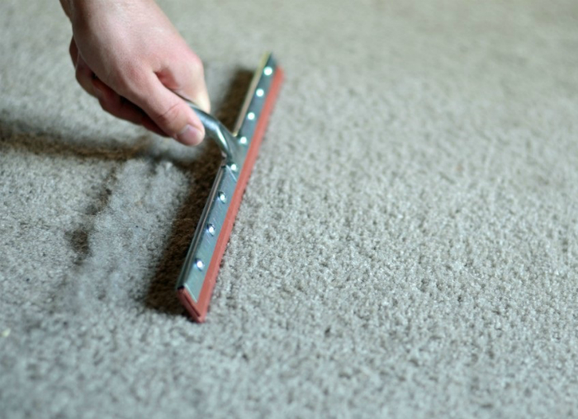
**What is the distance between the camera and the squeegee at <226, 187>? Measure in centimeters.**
88.2 cm

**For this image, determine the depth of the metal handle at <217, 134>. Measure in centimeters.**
89.7 cm

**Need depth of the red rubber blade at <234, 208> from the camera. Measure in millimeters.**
886 mm

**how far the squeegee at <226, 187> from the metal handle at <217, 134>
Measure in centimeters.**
5.2 cm

